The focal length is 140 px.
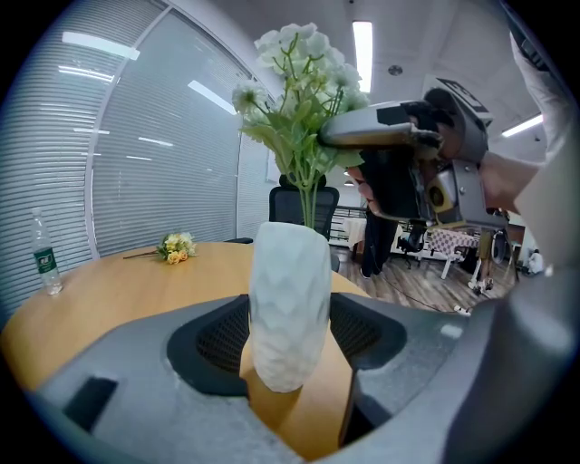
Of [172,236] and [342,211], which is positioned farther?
[342,211]

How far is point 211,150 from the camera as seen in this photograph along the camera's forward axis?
2.911 ft

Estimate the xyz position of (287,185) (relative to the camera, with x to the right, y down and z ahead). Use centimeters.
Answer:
(-2.7, -33.8, 100.9)

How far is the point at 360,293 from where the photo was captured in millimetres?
323

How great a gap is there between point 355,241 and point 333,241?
1161 mm

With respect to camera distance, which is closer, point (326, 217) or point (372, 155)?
point (372, 155)

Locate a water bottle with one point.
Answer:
(43,253)

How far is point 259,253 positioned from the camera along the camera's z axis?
8.0 centimetres

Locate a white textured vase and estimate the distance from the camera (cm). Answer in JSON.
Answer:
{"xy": [291, 303], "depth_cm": 7.4}

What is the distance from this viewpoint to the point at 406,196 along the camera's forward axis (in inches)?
4.27

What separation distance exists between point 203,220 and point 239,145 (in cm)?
78.9

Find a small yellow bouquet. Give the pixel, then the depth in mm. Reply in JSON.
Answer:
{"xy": [176, 246], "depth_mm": 432}

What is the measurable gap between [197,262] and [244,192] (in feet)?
3.419

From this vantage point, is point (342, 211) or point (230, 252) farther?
point (342, 211)

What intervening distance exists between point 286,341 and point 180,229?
1024 millimetres

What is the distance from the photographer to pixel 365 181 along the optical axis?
12.3 cm

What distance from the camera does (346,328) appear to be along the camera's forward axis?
6.7 cm

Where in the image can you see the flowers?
[294, 91]

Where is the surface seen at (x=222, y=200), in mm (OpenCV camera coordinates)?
(-594, -251, 1094)

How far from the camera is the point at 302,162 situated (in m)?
0.108

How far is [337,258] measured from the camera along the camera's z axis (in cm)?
64.7
